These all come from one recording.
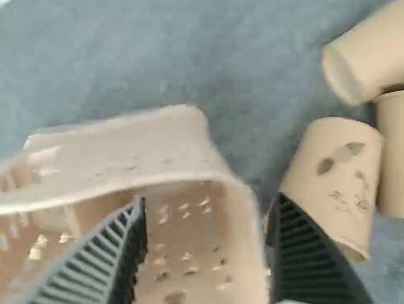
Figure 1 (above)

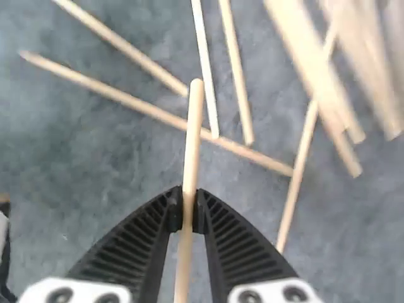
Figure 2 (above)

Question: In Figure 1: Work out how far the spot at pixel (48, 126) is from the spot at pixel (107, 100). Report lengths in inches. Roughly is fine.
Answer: approx. 2 inches

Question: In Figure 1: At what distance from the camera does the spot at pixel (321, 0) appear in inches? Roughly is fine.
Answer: approx. 14 inches

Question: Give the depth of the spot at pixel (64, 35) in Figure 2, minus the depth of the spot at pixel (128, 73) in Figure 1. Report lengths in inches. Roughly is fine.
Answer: -6 inches

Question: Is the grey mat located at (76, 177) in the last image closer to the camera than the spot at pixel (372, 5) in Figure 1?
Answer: yep

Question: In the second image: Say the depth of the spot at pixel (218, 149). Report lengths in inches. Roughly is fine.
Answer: approx. 7 inches

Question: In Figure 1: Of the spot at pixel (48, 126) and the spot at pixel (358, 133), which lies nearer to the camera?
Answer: the spot at pixel (358, 133)

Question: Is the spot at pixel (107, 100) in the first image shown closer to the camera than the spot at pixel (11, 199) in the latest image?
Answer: nope

